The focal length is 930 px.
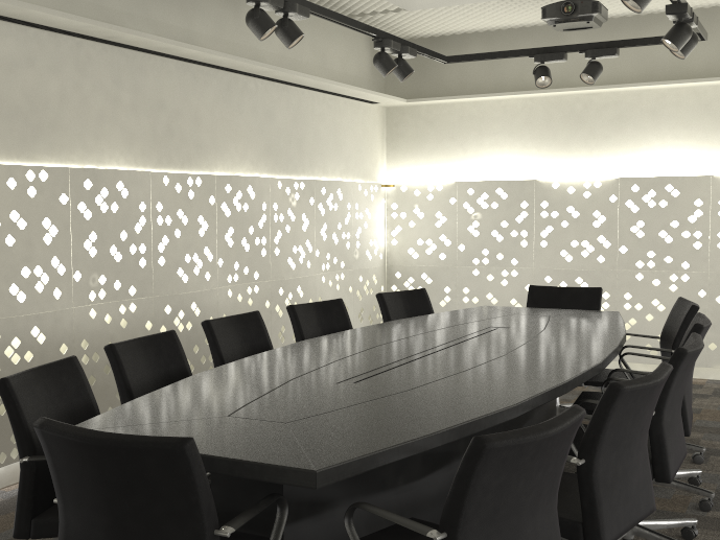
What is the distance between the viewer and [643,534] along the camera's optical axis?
3.26m

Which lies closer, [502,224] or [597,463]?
[597,463]

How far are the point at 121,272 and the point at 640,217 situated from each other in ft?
12.3

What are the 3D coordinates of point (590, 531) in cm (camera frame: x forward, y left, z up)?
(246, -60, -69)

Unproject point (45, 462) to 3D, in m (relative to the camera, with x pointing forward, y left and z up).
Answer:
(2.52, 0.88, -0.54)

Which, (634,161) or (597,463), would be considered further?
(634,161)

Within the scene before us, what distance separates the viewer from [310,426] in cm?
233

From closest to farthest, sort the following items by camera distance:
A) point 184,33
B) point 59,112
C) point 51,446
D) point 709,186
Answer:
point 51,446 < point 59,112 < point 184,33 < point 709,186

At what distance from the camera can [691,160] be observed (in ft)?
21.6

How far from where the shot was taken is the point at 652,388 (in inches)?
99.4

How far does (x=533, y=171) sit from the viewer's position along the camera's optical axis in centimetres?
705

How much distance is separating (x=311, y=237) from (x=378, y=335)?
2.39 meters

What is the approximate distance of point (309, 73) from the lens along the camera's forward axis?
6.38 metres

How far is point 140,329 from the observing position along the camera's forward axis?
470 cm

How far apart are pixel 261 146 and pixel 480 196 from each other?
1982 mm

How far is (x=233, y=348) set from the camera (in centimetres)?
388

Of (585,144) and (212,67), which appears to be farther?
(585,144)

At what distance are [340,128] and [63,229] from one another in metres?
3.02

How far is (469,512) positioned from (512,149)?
5497 millimetres

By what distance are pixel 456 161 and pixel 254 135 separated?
6.87 ft

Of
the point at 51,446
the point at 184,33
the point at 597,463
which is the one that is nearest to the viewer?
the point at 51,446

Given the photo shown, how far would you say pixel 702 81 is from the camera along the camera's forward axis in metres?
6.30

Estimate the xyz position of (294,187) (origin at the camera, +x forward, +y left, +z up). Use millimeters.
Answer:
(6132, 437, 546)
